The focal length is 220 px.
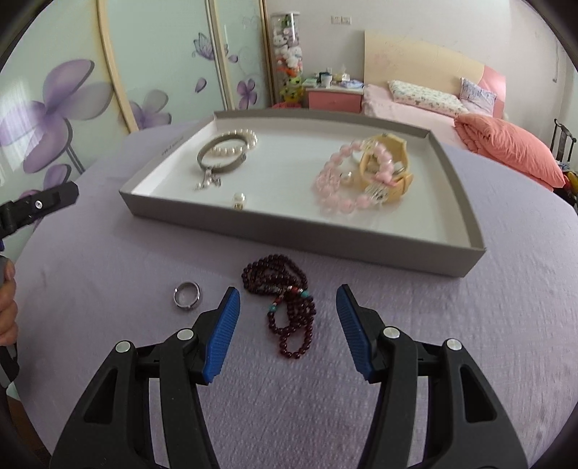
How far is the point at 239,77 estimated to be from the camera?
1.31 meters

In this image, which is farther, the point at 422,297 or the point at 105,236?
the point at 105,236

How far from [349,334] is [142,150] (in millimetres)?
436

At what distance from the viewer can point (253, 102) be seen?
5.302 feet

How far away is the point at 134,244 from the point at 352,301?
0.20 m

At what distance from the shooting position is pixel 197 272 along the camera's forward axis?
0.15 metres

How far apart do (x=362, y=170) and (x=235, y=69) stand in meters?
1.59

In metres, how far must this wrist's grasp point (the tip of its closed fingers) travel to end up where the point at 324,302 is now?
0.02

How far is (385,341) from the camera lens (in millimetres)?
70

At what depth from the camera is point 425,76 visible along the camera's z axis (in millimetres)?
1308

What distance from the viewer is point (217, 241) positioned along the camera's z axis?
0.567ft

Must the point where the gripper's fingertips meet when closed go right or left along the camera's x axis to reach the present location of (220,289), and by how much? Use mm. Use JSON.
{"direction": "left", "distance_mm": 48}

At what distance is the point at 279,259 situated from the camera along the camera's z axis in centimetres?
15.4

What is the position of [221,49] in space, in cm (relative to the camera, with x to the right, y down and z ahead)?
(-42.0, -115.4, 98.9)

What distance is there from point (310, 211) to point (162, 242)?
13.4cm

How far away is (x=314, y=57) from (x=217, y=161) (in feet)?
6.69

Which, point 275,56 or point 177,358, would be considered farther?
point 275,56

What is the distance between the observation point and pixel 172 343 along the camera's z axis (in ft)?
0.22

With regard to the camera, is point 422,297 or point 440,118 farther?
point 440,118

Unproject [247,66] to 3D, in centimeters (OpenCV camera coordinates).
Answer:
(-32.0, -131.6, 136.4)

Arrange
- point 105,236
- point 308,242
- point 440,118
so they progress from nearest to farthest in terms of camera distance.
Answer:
point 308,242
point 105,236
point 440,118

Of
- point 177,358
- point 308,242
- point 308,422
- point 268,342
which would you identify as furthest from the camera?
point 308,242

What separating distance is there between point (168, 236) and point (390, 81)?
6.781ft

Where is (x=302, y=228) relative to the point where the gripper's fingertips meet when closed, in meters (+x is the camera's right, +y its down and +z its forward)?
(0.008, -0.040, 0.010)

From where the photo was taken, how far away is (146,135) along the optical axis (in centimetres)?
39.4

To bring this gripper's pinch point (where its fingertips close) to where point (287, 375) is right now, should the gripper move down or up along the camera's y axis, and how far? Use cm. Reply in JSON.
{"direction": "down", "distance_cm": 4.3}

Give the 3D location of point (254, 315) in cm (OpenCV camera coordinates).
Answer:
(-2.1, 5.1, 13.2)
